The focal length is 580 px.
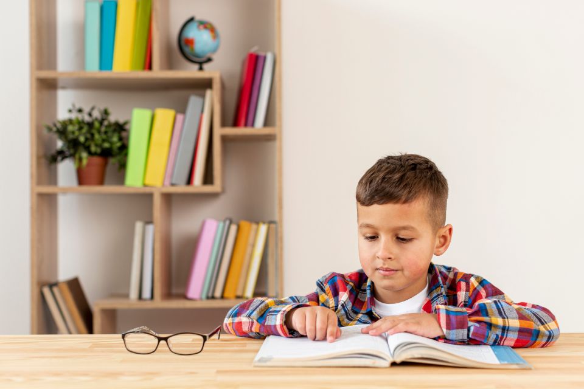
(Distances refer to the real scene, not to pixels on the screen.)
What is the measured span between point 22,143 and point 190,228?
2.43 feet

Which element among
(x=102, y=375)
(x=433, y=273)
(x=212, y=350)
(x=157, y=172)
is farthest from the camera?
(x=157, y=172)

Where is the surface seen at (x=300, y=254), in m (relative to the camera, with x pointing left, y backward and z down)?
(-0.03, -2.23, 0.23)

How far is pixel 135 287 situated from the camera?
2086 millimetres

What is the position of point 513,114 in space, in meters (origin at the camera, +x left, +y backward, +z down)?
(-0.84, -2.22, -0.30)

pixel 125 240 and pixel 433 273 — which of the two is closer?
pixel 433 273

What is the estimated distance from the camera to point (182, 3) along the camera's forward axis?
233 cm

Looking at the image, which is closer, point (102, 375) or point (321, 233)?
point (102, 375)

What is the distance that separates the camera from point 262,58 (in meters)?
2.12

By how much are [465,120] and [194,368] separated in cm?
169

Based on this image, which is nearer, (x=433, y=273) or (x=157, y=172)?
(x=433, y=273)

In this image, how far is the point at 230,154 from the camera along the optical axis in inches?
91.8

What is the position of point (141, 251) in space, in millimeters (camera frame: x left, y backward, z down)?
(543, -2102, 205)

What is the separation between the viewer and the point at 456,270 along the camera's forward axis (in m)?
1.26

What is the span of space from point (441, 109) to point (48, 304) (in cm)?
161

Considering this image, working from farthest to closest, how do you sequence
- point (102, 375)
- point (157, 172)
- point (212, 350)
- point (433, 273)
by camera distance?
1. point (157, 172)
2. point (433, 273)
3. point (212, 350)
4. point (102, 375)

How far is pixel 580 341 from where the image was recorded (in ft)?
3.36

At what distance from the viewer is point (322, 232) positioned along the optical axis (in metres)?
2.23

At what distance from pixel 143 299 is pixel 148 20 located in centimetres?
100

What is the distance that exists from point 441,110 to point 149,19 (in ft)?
3.73

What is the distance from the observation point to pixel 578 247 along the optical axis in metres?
2.19

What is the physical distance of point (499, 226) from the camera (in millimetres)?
2209

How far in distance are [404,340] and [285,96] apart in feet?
4.97
